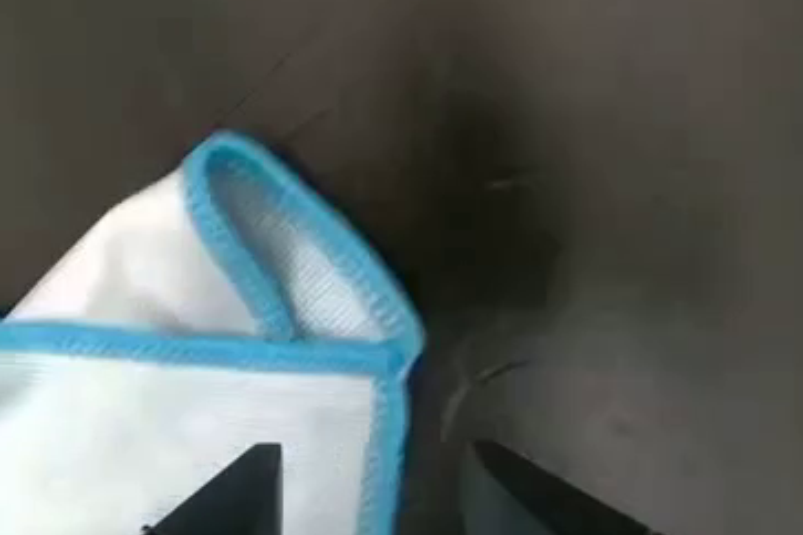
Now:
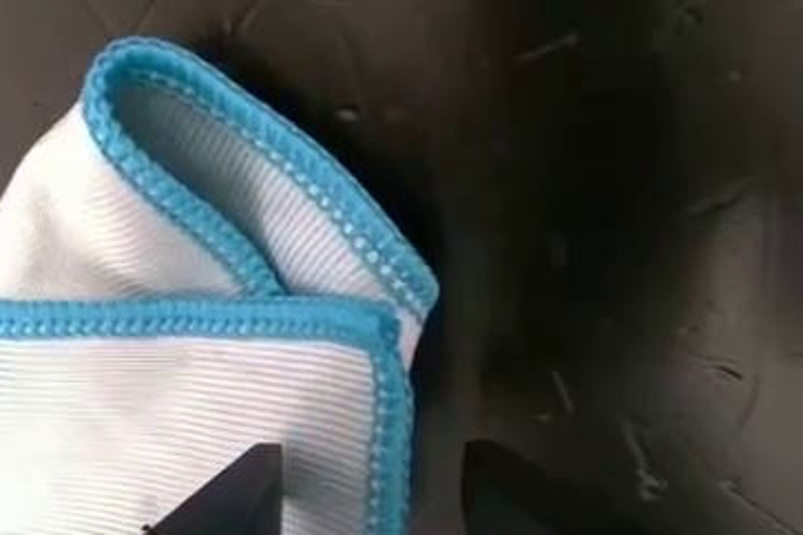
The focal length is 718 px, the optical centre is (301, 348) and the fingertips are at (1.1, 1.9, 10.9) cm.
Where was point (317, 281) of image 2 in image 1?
[330, 330]
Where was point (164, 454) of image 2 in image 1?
[179, 463]
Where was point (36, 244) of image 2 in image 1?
[97, 283]
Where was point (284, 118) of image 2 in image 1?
[326, 205]
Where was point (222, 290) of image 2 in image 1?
[249, 333]
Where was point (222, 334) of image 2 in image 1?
[248, 366]
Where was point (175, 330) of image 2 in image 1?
[208, 360]
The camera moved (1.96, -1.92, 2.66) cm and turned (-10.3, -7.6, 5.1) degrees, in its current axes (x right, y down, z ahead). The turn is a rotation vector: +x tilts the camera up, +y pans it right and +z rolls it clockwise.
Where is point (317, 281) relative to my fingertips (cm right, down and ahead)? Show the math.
In image 1: (330, 330)
Lens distortion: small
With the camera's turn undone = (330, 330) rotated by (10.3, 7.6, -5.1) degrees = (421, 191)
Parallax in x = 421 - 317 = 104 px
Pixels from centre = 421 - 301 = 120 px
Depth = (focal length * move right - pixels from centre * move ahead) / parallax = (718 * 1.96 - 120 * 2.66) / 104 = (1407.28 - 319.2) / 104 = 1088.08 / 104 = 10.5 cm
Right of the camera = (x - centre x) * depth / focal length = (317 - 301) * 10.5 / 718 = 0.2 cm
Down from the camera = (y - centre y) * depth / focal length = (281 - 348) * 10.5 / 718 = -1.0 cm
Offset = (right, down, depth) - fingertips = (0.2, -1.0, 10.5) - (1.1, 1.9, 10.9) = (-0.9, -2.9, -0.4) cm
Between the fingers? no
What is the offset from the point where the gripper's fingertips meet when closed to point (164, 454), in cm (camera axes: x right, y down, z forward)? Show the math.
In image 1: (179, 463)
Lens distortion: small
With the camera's turn undone = (179, 463) rotated by (10.3, 7.6, -5.1) degrees = (281, 338)
Parallax in x = 281 - 164 = 117 px
Pixels from centre = 281 - 301 = -20 px
Depth = (focal length * move right - pixels from centre * move ahead) / parallax = (718 * 1.96 - (-20) * 2.66) / 117 = (1407.28 - (-53.2)) / 117 = 1460.48 / 117 = 12.5 cm
Right of the camera = (x - centre x) * depth / focal length = (164 - 301) * 12.5 / 718 = -2.4 cm
Down from the camera = (y - centre y) * depth / focal length = (454 - 348) * 12.5 / 718 = 1.8 cm
Offset = (right, down, depth) - fingertips = (-2.4, 1.8, 12.5) - (1.1, 1.9, 10.9) = (-3.5, -0.1, 1.6) cm
Between the fingers? maybe
